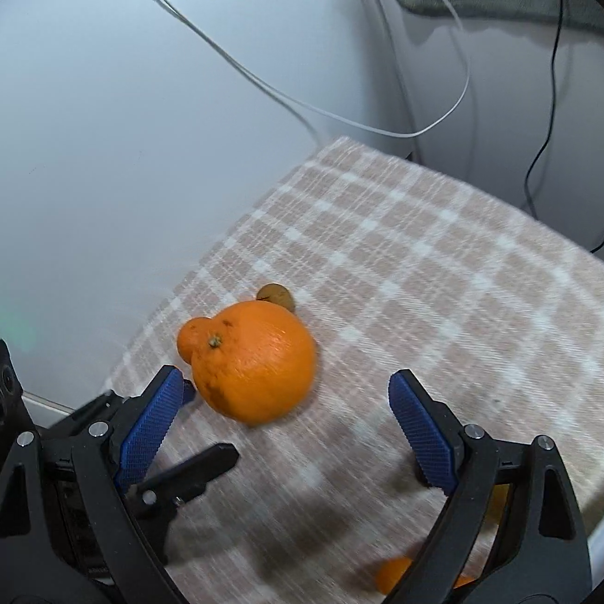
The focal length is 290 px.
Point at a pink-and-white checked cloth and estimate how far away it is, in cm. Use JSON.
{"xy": [403, 267], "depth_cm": 17.9}
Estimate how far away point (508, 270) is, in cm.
14.3
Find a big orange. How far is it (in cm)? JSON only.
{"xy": [252, 357], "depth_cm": 13.6}
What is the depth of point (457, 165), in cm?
35.6
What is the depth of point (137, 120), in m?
0.174
